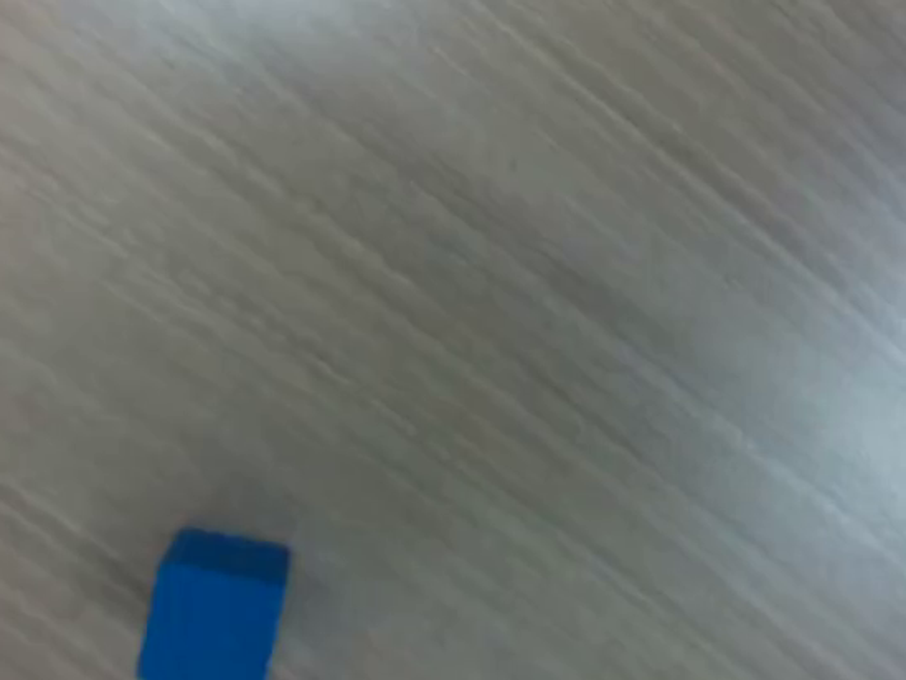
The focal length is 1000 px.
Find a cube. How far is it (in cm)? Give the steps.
Location: (221, 585)
Opposite edges: (151, 602), (276, 626)
Size in the image = √((276 - 151)² + (626 - 602)²) = 127 px
Real size ≈ 2.5 cm
Depth = focal length × real size / size in the image = 1000 × 2.5 / 127 = 19.7 cm
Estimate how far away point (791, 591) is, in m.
0.23
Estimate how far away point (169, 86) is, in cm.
20.8
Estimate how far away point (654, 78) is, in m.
0.21
